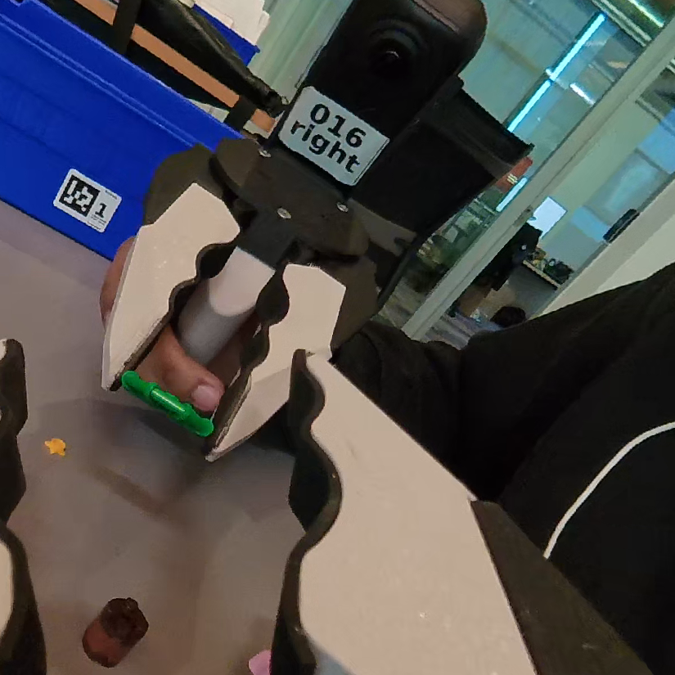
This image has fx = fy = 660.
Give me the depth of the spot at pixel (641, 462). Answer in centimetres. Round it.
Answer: 36 cm
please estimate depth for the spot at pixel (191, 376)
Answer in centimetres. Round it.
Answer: 27 cm
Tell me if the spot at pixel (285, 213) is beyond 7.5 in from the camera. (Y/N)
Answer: Y
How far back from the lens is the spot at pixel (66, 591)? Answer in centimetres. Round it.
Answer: 21 cm
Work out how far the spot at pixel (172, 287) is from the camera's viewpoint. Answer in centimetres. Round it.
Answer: 20 cm
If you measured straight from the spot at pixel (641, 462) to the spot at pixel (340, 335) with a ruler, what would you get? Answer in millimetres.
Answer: 195 mm
